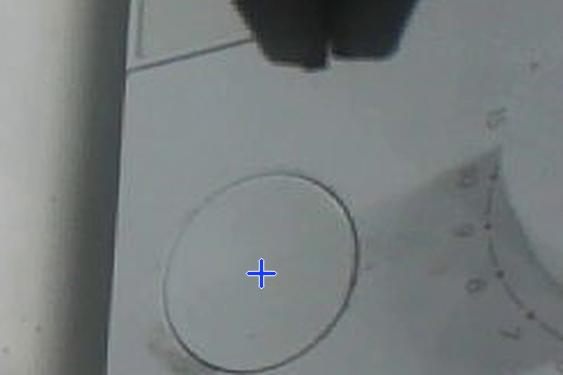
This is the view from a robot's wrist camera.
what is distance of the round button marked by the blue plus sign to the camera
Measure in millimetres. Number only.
185

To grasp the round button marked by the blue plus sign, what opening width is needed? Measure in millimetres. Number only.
34

